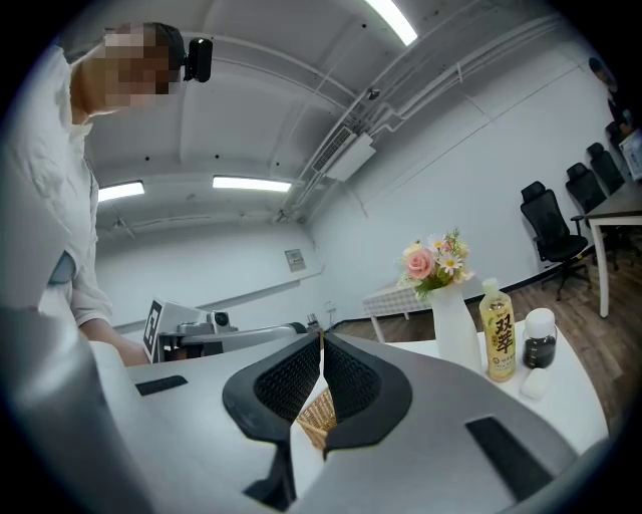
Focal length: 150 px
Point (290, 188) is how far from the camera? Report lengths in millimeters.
Around 2449 millimeters.

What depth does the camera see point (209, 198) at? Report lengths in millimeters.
It's roughly 2244 millimeters from the lens.

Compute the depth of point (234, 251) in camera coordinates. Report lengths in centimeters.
267.8 centimeters, roughly.

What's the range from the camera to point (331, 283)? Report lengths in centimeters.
It's 363.0 centimeters away.

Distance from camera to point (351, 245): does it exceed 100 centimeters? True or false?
true

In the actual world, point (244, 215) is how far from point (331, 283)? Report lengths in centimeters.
Best guess: 245.3 centimeters.

